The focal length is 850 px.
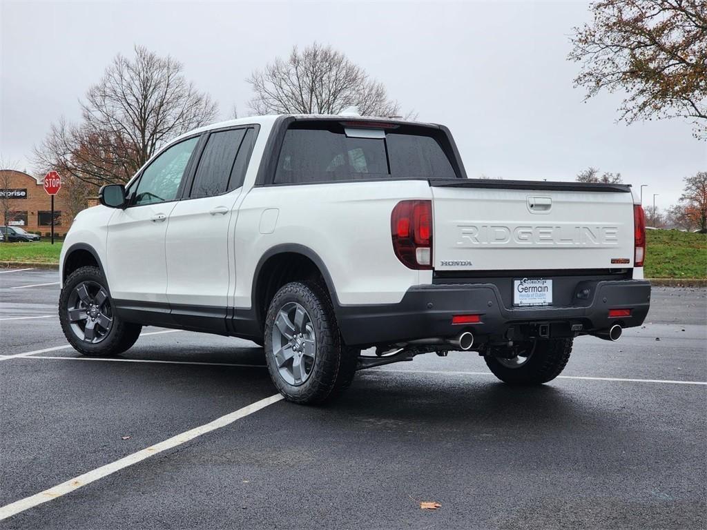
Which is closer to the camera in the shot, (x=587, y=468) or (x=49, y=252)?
(x=587, y=468)

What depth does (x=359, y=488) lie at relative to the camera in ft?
13.4

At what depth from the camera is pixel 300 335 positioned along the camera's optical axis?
235 inches

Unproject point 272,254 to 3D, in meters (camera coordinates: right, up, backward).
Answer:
(-0.57, 0.08, -6.04)

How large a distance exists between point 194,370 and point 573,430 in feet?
12.0

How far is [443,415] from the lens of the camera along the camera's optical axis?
19.0 feet

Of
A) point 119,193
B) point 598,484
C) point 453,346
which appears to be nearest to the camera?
point 598,484

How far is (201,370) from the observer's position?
771 centimetres

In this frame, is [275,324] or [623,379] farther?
[623,379]

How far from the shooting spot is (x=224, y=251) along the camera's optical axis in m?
6.58

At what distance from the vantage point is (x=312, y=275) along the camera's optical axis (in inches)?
242

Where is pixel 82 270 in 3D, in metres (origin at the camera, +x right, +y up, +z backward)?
(-2.66, -0.06, -8.39)

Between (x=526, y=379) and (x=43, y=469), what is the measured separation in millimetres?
4012

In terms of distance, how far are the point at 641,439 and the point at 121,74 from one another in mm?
47914

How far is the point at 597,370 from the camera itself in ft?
25.8

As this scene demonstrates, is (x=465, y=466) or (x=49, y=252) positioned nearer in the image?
(x=465, y=466)

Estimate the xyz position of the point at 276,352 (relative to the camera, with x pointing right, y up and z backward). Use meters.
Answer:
(-0.55, -0.62, -6.11)

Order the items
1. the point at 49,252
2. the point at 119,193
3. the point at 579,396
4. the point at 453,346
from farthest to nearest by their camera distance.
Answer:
the point at 49,252 → the point at 119,193 → the point at 579,396 → the point at 453,346

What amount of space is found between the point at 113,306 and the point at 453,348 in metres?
3.86

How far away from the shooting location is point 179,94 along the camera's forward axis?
48938 mm

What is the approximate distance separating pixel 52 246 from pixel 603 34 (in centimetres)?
2208

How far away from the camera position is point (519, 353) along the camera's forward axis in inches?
275

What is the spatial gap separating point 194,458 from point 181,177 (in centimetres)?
339
